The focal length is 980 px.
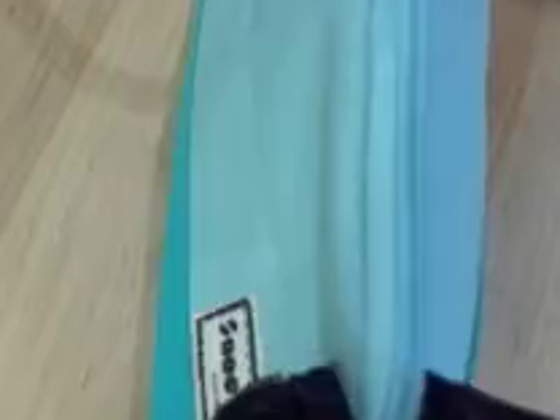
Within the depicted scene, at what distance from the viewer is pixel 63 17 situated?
0.339m

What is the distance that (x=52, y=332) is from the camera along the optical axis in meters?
0.282

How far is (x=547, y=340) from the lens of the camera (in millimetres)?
291

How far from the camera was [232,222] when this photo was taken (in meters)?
0.214

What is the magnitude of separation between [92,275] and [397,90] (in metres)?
0.126

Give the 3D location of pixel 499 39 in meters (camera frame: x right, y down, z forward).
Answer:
(0.070, -0.055, 0.343)

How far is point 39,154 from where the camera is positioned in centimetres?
31.2

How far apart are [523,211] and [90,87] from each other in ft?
0.466

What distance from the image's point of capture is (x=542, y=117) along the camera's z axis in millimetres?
328

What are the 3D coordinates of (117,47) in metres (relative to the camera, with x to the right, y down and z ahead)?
(-0.055, -0.055, 0.334)

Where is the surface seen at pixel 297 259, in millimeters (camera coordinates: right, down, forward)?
(3, 10, 202)

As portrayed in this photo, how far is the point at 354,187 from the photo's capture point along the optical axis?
197 mm

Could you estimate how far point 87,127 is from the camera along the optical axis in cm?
31.8

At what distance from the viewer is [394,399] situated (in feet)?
0.593
